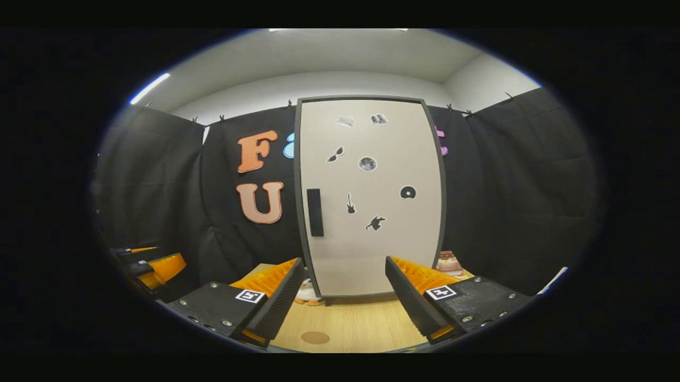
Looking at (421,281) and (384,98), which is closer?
(421,281)

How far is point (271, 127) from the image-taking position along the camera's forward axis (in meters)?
0.87

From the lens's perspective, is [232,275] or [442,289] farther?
[232,275]

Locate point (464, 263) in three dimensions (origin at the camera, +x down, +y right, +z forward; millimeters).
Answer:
(570, 1045, 916)

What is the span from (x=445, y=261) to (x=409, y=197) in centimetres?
52.6

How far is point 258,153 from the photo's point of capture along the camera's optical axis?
87.1cm

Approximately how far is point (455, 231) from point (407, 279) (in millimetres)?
1151

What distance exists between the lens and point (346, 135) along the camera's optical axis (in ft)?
1.23

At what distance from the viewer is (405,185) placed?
0.38 m

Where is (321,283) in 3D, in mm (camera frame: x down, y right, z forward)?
(280, -59, 436)

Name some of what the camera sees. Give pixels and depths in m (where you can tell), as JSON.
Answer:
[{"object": "dark vertical handle", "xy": [315, 212], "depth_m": 0.394}, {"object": "coaster", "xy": [315, 337]}, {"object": "tall cabinet", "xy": [372, 196], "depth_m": 0.389}]

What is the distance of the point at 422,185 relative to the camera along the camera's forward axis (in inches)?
14.73

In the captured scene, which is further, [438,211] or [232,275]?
[232,275]

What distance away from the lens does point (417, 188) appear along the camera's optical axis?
0.38m

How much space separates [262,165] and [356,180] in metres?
0.76

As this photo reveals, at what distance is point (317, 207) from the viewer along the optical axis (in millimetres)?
391

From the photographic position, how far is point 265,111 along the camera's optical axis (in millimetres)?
850

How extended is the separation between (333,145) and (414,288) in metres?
0.38
